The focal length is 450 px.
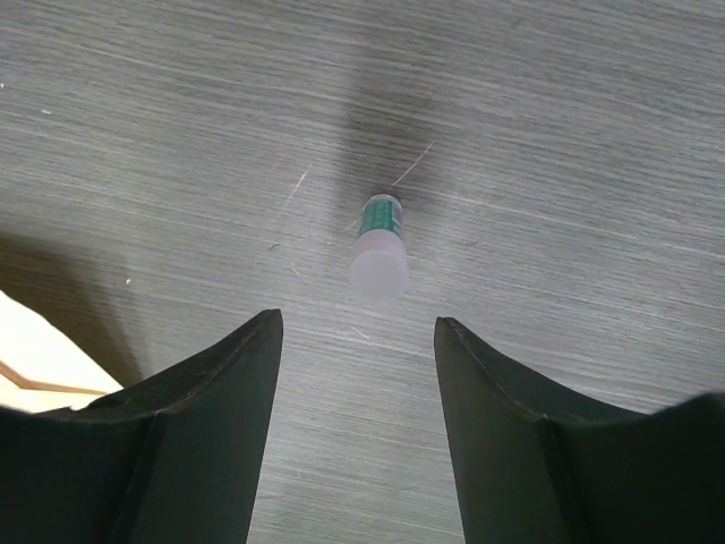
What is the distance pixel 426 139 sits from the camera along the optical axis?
20.8cm

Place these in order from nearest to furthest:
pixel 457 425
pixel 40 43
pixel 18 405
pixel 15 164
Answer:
pixel 457 425
pixel 40 43
pixel 15 164
pixel 18 405

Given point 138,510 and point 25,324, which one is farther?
point 25,324

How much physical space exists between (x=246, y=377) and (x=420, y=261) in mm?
139

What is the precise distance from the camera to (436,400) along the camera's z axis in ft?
0.861

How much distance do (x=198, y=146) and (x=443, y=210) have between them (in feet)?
0.405

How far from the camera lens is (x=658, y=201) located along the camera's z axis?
0.212 metres

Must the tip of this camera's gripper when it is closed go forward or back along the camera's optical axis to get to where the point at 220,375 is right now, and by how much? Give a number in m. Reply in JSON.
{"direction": "back", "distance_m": 0.058}

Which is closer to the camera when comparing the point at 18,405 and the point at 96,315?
the point at 96,315

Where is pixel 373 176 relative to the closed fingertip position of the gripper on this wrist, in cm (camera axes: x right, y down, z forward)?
(0.7, -6.4, 6.6)

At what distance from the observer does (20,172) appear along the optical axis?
22.5 cm

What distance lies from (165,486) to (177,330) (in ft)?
0.670

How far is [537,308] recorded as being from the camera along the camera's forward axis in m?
0.236

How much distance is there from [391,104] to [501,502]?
17.1 cm

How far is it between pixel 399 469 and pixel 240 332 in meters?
0.203

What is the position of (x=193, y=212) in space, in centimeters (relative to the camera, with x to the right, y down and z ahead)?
(-8.8, -3.0, 22.7)

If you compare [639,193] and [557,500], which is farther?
[639,193]

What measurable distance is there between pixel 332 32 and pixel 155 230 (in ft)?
0.436

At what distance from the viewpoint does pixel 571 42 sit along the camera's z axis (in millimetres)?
189

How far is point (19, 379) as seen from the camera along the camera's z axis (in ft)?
0.888

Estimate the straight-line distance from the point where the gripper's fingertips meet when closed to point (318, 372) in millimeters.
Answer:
120

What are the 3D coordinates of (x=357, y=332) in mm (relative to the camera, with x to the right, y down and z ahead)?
(-4, 34, 248)

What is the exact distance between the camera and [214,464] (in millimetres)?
86

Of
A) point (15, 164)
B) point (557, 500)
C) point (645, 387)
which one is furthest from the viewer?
point (645, 387)

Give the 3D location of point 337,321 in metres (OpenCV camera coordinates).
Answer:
(-0.015, 0.028, 0.246)

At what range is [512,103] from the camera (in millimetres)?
200

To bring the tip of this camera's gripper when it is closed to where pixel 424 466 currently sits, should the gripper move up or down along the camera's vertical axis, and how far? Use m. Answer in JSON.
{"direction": "down", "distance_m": 0.106}
